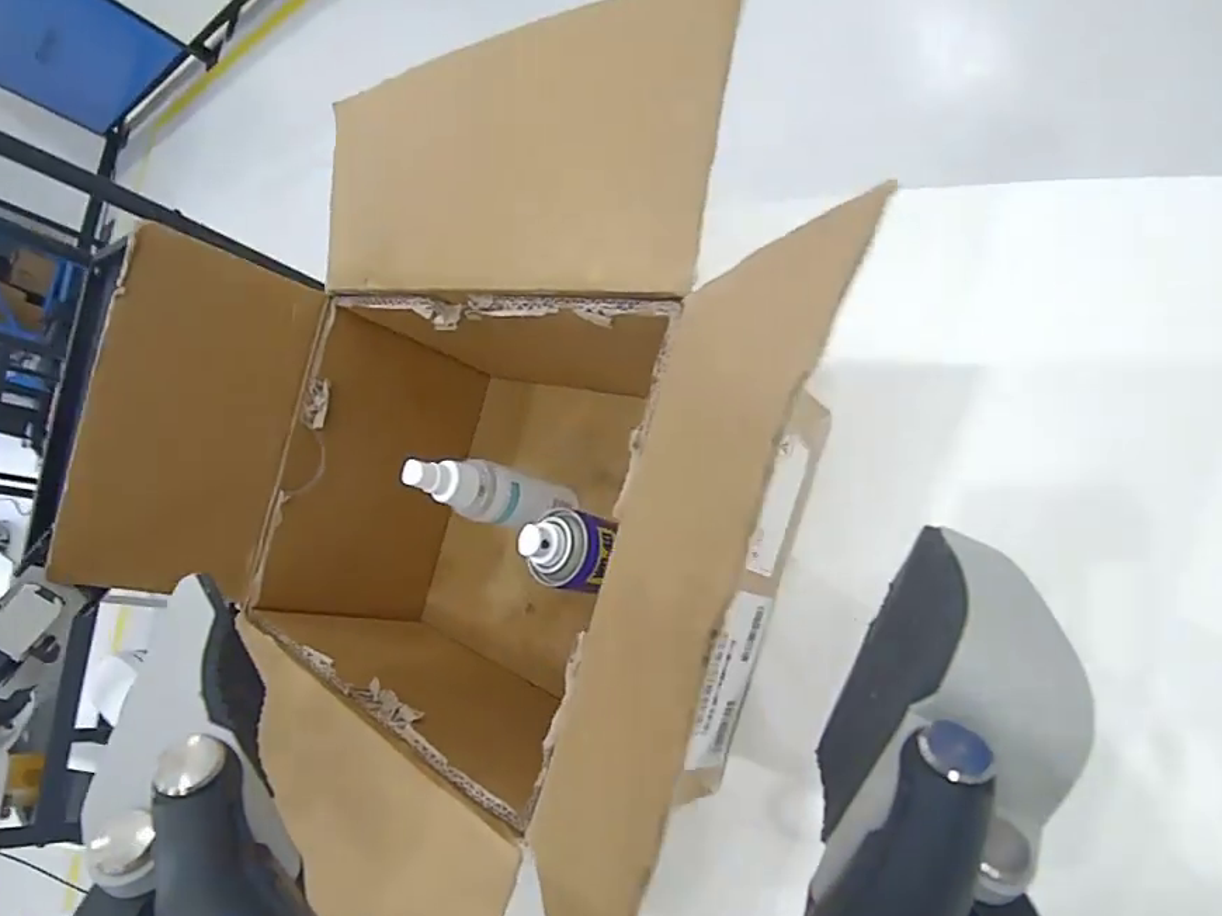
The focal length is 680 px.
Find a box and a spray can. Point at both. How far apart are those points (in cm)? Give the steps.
Box: at (452, 720), depth ≈ 38.0 cm
Spray can: at (565, 550), depth ≈ 36.4 cm
Offset across the image ≈ 11.5 cm
Depth offset = 38.0 − 36.4 = 1.6 cm
Total distance = √(offset across the image² + depth offset²) = √(11.5² + 1.6²) = 11.6 cm
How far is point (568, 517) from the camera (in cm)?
36.8
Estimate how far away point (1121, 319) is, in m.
0.299
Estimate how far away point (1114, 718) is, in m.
0.279
